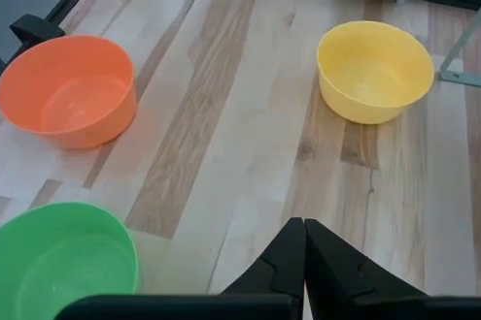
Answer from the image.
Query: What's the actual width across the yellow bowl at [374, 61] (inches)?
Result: For the yellow bowl at [374, 61], the width is 4.5 inches.
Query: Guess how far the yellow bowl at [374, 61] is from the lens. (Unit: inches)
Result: The z-distance from the camera to the yellow bowl at [374, 61] is 14.4 inches.
